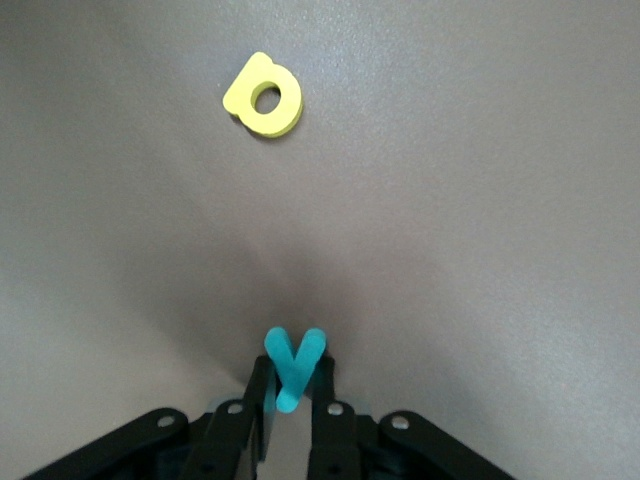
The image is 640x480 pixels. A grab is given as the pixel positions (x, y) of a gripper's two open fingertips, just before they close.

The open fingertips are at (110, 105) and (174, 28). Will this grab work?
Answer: No

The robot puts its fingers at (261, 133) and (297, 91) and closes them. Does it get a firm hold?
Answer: No

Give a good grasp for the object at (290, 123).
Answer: [[217, 62], [321, 139]]

